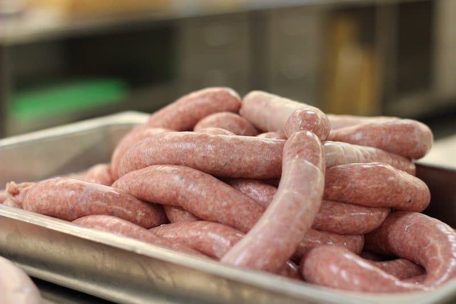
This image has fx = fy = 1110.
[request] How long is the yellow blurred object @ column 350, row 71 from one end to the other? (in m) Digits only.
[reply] 0.35
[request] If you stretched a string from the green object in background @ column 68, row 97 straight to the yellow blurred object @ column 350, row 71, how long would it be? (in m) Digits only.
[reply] 1.11
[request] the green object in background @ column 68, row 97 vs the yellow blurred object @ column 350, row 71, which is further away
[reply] yellow blurred object
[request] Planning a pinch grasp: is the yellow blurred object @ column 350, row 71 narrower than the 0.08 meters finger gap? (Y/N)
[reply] N
